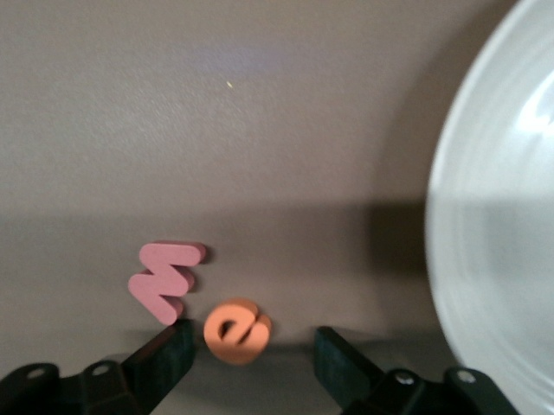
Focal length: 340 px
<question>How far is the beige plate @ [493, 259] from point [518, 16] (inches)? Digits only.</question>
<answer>3.2</answer>
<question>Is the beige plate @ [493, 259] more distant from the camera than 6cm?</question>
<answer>Yes</answer>
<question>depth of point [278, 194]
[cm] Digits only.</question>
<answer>13.6</answer>
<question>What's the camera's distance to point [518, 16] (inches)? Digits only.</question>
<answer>4.0</answer>
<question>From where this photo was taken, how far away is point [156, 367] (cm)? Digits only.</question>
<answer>11.8</answer>
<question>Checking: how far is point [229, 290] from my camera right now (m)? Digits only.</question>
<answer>0.142</answer>
